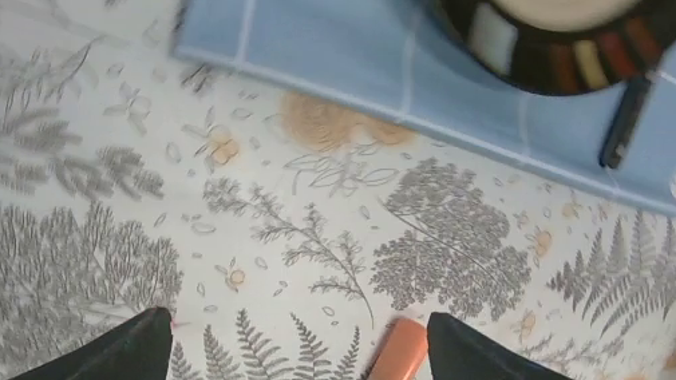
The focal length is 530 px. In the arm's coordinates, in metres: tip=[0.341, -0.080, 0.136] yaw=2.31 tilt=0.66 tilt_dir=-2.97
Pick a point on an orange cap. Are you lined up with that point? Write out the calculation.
Orange cap: pixel (400, 357)
Spot straight below the gripper: (206, 220)
Error right in the picture ≈ 0.105 m
Error up in the picture ≈ -0.089 m
Picture right, in the arm's axes = (cos(yaw), sin(yaw)) = (cos(2.31), sin(2.31)) = (-0.674, 0.739)
Picture up, in the arm's axes = (-sin(yaw), cos(yaw)) = (-0.739, -0.674)
Move = error right × picture right + error up × picture up = 0.105 × (-0.674, 0.739) + (-0.089) × (-0.739, -0.674) = (-0.005, 0.138) m
Target = tip + move = (0.341, -0.080) + (-0.005, 0.138) = (0.336, 0.058) m
Length of the move = √((-0.005)² + 0.138²) = 0.138 m
Lined up (within 0.02 m)? 0.138 ≥ 0.02, so no
